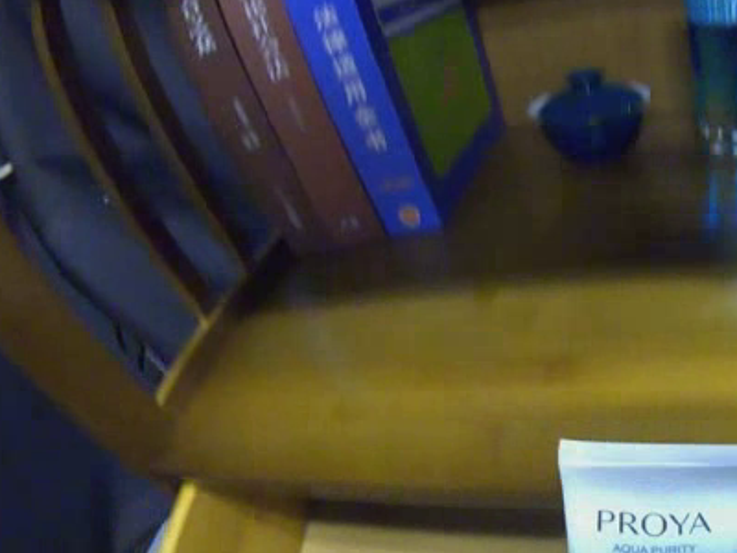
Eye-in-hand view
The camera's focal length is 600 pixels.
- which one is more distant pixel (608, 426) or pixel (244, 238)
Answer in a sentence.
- Looking at pixel (608, 426) and pixel (244, 238), the one further back is pixel (244, 238).
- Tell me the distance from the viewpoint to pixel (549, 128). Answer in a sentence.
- From the lens, pixel (549, 128) is about 32.3cm away.
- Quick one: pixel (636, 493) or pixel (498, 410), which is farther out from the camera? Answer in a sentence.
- Between pixel (498, 410) and pixel (636, 493), the greater distance from the camera belongs to pixel (498, 410).
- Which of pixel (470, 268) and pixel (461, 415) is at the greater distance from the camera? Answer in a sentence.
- Of pixel (470, 268) and pixel (461, 415), the one sitting further away is pixel (470, 268).
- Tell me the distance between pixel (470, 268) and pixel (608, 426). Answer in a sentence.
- The estimated distance from pixel (608, 426) to pixel (470, 268) is 13.6cm.
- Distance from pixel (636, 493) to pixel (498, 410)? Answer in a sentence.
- The 3D distance between pixel (498, 410) and pixel (636, 493) comes to 11.4cm.
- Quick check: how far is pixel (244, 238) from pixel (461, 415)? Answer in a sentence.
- A string stretched from pixel (244, 238) to pixel (461, 415) would measure 24.1cm.
